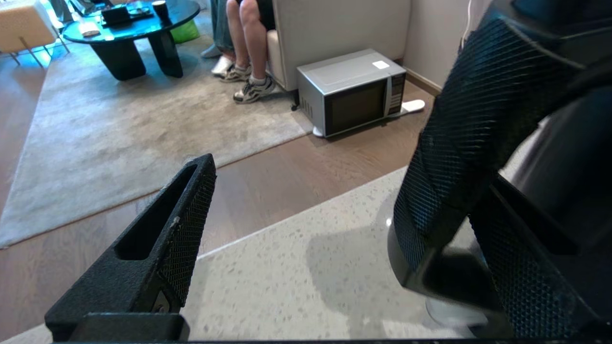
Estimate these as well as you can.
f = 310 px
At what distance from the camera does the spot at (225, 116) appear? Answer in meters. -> About 1.849 m.
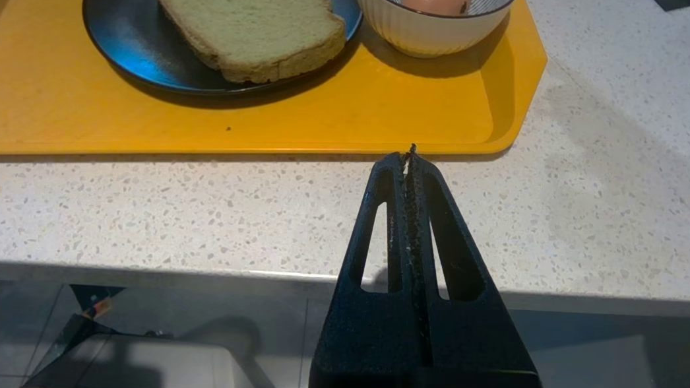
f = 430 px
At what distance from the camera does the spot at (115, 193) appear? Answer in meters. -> About 0.259 m.
